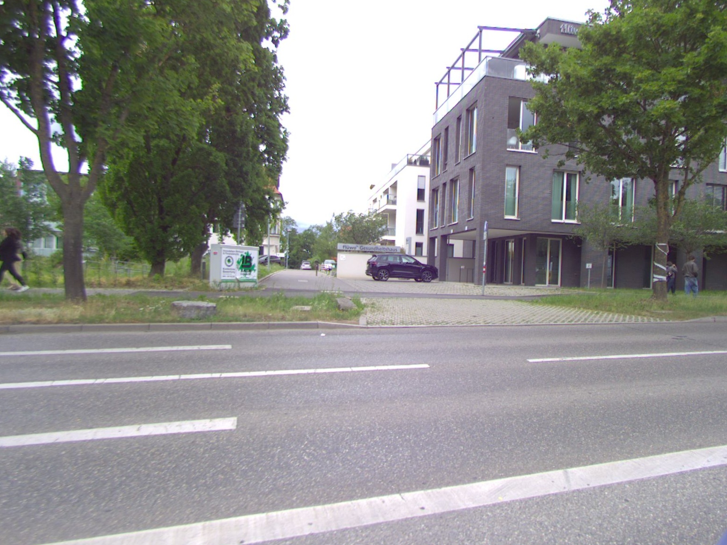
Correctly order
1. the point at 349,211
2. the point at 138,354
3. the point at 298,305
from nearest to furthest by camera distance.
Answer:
1. the point at 138,354
2. the point at 298,305
3. the point at 349,211

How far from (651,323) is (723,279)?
22747 mm

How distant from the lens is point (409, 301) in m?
14.4

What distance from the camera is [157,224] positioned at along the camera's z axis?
16.2 m

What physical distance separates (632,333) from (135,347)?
889cm

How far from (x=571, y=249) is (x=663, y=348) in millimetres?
19520

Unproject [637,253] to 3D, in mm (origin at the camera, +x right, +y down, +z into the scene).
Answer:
(16065, -1050, 26406)

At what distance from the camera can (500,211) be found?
2366 cm

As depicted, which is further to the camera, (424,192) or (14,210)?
(424,192)

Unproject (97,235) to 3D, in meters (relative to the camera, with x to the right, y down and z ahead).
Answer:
(-17.92, -2.40, 32.62)

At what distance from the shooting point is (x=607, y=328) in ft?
32.1

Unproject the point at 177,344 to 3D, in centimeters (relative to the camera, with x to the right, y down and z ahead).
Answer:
(-282, 105, 727)

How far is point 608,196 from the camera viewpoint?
2450 cm

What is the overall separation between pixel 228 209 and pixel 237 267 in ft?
10.8

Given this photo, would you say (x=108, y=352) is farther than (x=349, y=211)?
No

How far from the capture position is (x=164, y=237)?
16275 mm

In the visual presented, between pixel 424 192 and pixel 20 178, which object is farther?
pixel 424 192

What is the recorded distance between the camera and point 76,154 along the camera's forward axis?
10.2 meters

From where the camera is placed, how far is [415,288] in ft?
67.4

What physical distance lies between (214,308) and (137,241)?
8.16 metres

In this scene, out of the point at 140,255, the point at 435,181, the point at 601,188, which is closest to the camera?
the point at 140,255

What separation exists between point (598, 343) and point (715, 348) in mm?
1827

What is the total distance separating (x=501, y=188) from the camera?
77.4 ft
